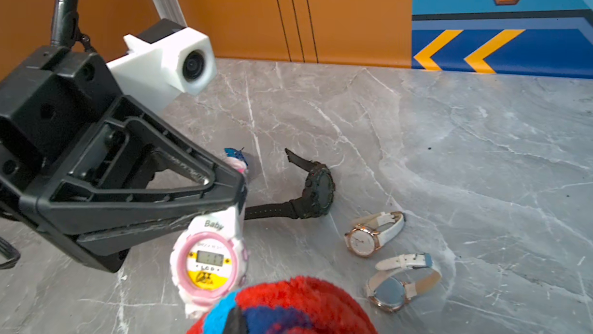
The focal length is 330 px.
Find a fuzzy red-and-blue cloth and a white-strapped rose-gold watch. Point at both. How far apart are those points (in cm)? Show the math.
Fuzzy red-and-blue cloth: at (309, 327), depth ≈ 8.3 cm
White-strapped rose-gold watch: at (367, 239), depth ≈ 33.3 cm
Offset across the image ≈ 9.4 cm
Depth offset = 33.3 - 8.3 = 25.0 cm
Straight-line distance = √(offset across the image² + depth offset²) = √(9.4² + 25.0²) = 26.7 cm
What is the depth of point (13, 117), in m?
0.13
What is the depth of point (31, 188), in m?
0.14
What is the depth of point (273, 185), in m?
0.45
